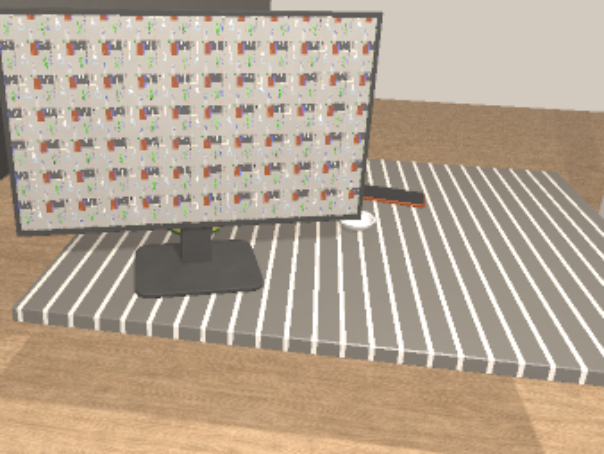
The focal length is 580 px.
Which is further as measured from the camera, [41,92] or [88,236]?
[88,236]

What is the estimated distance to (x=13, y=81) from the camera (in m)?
0.815

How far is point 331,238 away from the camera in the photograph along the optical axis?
119.2 cm

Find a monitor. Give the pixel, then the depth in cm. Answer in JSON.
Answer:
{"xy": [184, 127], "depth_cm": 91.8}

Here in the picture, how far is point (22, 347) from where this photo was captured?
7.008 feet

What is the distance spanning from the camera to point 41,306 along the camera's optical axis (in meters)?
0.913

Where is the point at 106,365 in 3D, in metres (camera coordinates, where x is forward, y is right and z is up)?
(2.098, -0.709, -0.493)

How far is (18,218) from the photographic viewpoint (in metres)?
0.917

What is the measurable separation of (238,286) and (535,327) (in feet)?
1.557

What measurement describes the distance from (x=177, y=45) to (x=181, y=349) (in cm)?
156.6

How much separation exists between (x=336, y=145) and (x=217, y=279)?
1.017 ft

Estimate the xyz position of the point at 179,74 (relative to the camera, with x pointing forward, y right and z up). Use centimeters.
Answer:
(87.6, -19.4, 24.0)

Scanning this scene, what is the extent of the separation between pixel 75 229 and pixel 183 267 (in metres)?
0.198

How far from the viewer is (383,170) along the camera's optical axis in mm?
1552

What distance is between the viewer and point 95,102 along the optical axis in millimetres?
862

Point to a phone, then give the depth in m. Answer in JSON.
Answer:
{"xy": [394, 195], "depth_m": 1.387}

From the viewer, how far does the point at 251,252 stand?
3.596ft
